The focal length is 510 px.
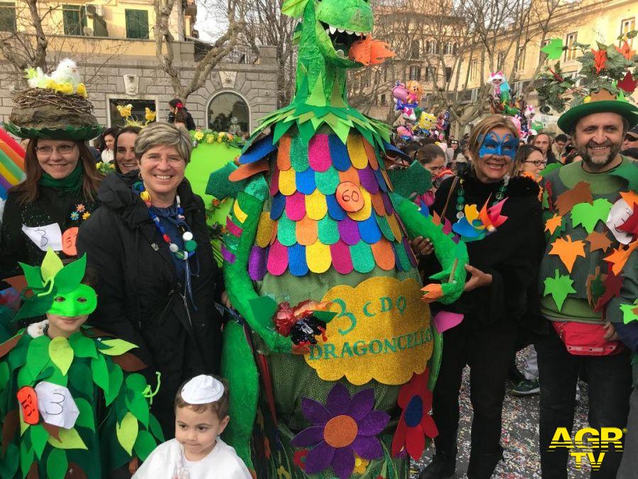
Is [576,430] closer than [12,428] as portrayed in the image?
No

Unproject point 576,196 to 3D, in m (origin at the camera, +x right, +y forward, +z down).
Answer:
(1.13, 2.24, -0.19)

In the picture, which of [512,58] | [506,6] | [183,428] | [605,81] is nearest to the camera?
[183,428]

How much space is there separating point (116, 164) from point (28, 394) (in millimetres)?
1738

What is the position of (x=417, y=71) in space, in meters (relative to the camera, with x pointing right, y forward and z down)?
(5.29, 27.53, -9.05)

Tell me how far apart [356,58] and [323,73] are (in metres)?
0.14

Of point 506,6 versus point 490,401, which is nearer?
point 490,401

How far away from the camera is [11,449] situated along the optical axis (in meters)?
1.70

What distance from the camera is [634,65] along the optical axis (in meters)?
2.39

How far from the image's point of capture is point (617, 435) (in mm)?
2211

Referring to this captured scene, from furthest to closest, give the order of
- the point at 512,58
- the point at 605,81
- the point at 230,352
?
the point at 512,58 > the point at 605,81 > the point at 230,352

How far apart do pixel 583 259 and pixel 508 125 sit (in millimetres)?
664

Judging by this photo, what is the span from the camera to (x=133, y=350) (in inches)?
71.4

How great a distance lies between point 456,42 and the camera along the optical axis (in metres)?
19.5

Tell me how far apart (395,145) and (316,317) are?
0.90 metres

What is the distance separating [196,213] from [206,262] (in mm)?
203

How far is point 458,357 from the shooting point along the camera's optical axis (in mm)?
2377

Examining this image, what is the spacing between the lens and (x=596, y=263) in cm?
219

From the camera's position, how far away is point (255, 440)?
6.57 ft

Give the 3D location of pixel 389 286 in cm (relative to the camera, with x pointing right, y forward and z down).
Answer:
(25, 184, 17)

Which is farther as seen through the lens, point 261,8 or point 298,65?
point 261,8

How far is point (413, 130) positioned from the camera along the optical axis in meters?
7.72

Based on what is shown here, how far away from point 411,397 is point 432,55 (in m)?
20.8
